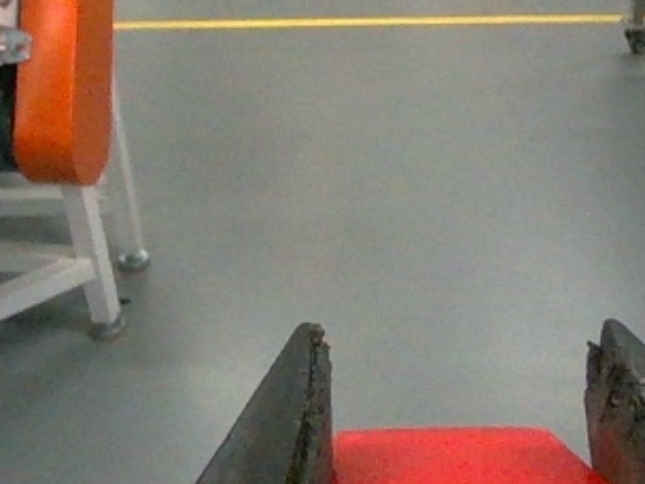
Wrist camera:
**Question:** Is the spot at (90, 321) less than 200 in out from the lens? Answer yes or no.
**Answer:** yes

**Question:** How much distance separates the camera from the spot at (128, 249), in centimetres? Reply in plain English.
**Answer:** Looking through the camera, the spot at (128, 249) is about 175 cm away.

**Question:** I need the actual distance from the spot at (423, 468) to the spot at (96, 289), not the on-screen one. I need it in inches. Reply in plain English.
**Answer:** The straight-line distance between the spot at (423, 468) and the spot at (96, 289) is 60 in.

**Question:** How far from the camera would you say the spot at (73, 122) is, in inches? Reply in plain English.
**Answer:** The spot at (73, 122) sits 47 in from the camera.

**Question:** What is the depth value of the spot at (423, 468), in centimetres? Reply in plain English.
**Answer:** The spot at (423, 468) lies at roughly 9 cm from the camera.

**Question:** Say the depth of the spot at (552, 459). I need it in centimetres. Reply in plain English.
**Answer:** The distance from the camera to the spot at (552, 459) is 9 cm.

